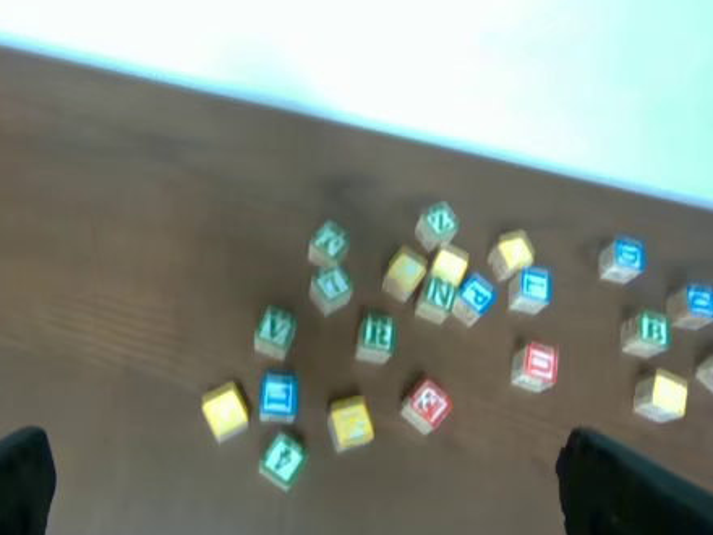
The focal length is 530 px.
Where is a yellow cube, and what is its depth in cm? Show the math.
Location: (224, 407)
Opposite edges: (208, 419), (243, 403)
Size in the image = sqrt((243 - 208)**2 + (419 - 403)**2) = 38 px
Actual size ~ 3.2 cm
Distance from the camera = focal length * actual size / size in the image = 530 * 3.2 / 38 = 44.6 cm
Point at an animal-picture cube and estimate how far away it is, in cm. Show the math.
Location: (328, 245)
Opposite edges: (319, 264), (338, 227)
Size in the image = sqrt((338 - 319)**2 + (264 - 227)**2) = 42 px
Actual size ~ 4.2 cm
Distance from the camera = focal length * actual size / size in the image = 530 * 4.2 / 42 = 53.0 cm
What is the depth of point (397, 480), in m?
0.46
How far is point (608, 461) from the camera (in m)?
0.08
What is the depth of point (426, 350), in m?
0.51
